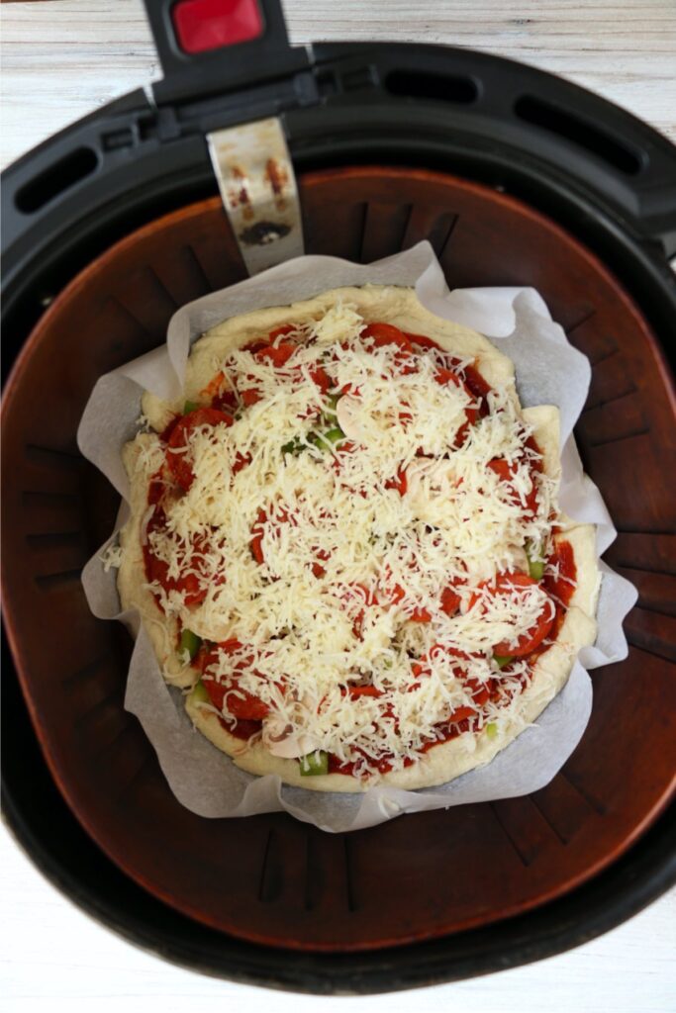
Input: How wide should I open the fingers to get around the pizza crust located at <548, 444> in metres?
Output: 0.182 m
Input: How wide should I open the fingers to get around the pizza located at <356, 545> in metres?
Output: 0.180 m
Input: Do you know how wide the white parchment paper liner located at <577, 502> is in metres?
Output: 0.204 m
Input: Whats the length of the ventilation slot located at <579, 134>
I need it in metres.
Output: 0.043 m
